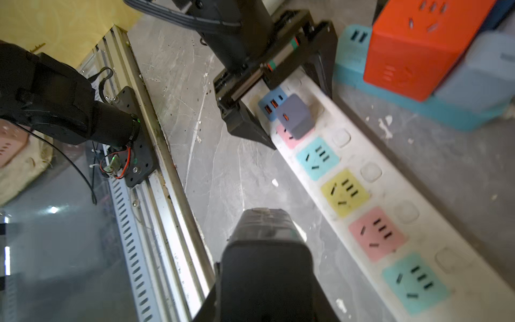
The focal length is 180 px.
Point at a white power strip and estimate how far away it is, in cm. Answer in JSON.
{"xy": [433, 281], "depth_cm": 14.3}
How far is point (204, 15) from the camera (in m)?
0.14
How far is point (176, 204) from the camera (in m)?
0.28
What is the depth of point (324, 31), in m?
0.15
